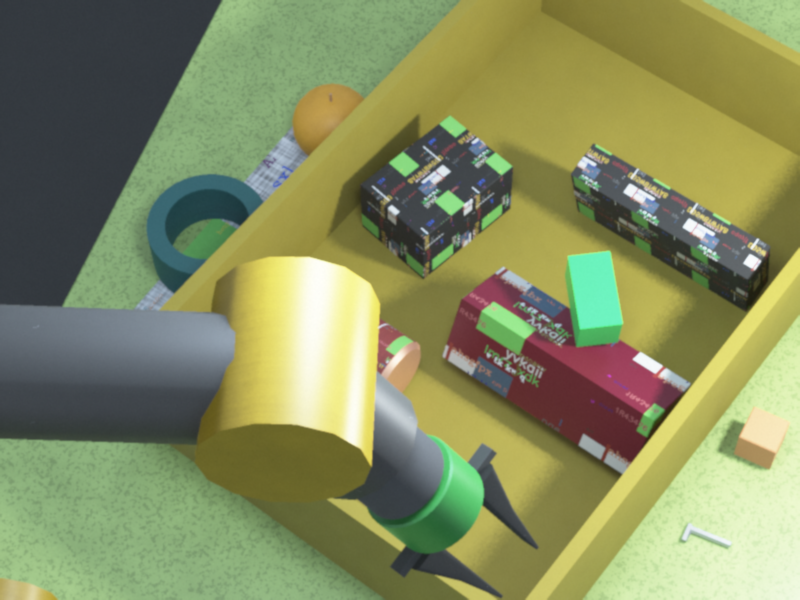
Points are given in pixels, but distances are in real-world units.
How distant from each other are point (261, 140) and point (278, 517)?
402 mm

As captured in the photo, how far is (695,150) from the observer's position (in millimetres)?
1719

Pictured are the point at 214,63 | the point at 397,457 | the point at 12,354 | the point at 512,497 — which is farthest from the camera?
the point at 214,63

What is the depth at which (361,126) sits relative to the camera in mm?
1602

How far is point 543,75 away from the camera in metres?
1.769

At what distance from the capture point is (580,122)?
68.42 inches

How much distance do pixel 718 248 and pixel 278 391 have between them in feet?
2.457

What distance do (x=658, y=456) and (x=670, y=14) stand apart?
47.1 centimetres

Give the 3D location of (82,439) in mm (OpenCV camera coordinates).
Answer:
(-163, 72, 932)

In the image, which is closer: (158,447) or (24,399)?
(24,399)

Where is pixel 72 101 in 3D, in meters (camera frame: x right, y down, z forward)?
(-0.465, -0.282, 2.584)

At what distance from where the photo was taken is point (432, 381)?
1.590 m

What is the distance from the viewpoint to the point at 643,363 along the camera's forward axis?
152.2cm

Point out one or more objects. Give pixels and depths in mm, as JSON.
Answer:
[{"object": "block", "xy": [593, 299], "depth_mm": 1488}]

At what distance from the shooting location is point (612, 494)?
140.1 centimetres

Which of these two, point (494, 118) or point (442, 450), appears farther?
point (494, 118)

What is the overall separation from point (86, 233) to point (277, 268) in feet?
5.165

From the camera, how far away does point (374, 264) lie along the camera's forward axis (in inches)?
65.18
